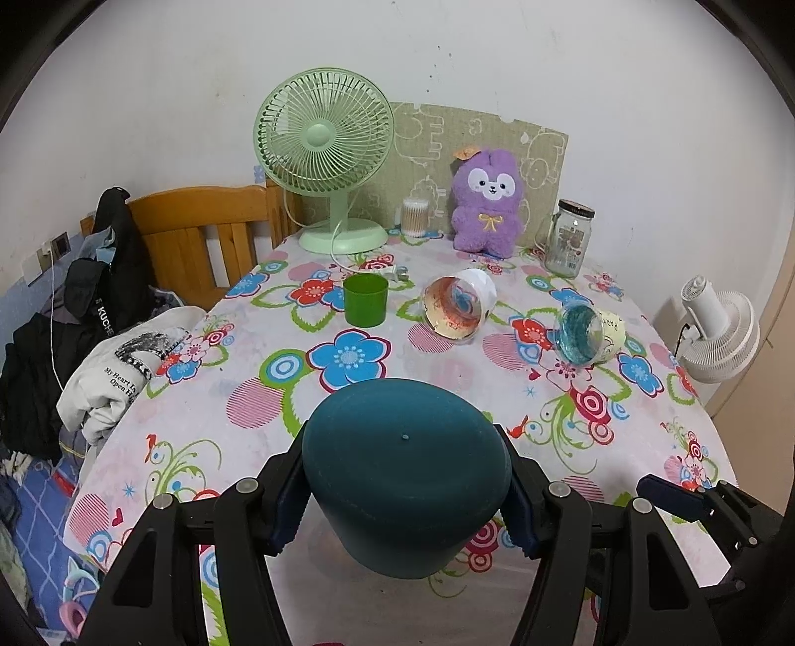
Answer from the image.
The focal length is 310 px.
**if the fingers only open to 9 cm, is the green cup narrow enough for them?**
Yes

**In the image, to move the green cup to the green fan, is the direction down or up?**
up

